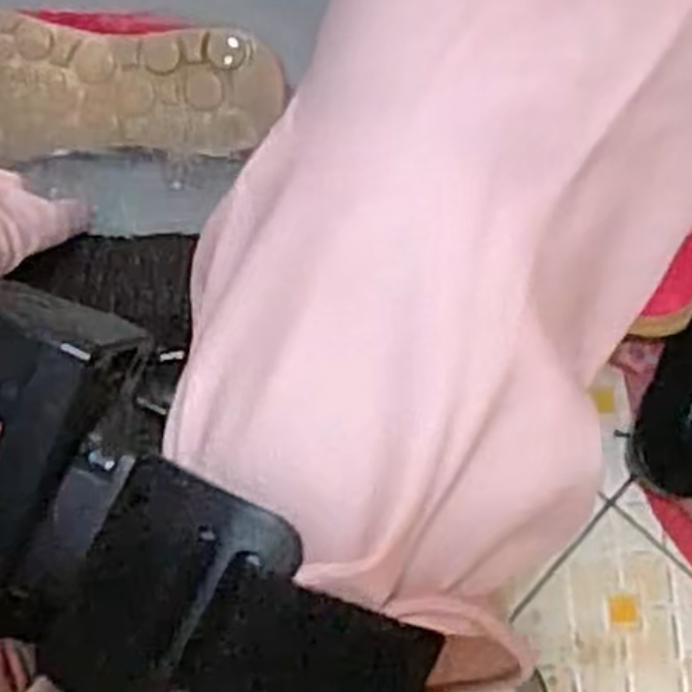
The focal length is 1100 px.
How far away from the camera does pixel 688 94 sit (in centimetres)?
17.6

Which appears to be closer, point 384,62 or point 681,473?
point 384,62

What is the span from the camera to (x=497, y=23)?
0.527 ft

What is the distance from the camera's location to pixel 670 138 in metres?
0.179

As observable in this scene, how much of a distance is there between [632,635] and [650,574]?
41mm

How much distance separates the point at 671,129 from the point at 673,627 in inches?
22.79

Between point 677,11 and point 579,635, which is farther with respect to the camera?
point 579,635

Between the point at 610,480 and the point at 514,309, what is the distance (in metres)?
0.598

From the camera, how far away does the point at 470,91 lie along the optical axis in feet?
0.529

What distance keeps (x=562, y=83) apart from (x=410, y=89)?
0.023m

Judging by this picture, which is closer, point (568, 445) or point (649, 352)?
point (568, 445)

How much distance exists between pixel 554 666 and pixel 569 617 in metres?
0.032

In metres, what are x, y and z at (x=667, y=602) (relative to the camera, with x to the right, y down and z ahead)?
(0.206, 0.164, 0.697)

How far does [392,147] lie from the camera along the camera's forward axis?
16.3 cm

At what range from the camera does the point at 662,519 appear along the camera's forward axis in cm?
71.7

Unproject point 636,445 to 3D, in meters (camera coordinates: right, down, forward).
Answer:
(0.190, 0.065, 0.710)

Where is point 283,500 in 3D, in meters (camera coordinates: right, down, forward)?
(-0.009, 0.021, 0.155)

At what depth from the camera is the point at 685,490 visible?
2.254 ft

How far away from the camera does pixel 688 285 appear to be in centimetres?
67.4

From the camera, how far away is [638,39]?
16.6 centimetres

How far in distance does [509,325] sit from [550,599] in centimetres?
58.2
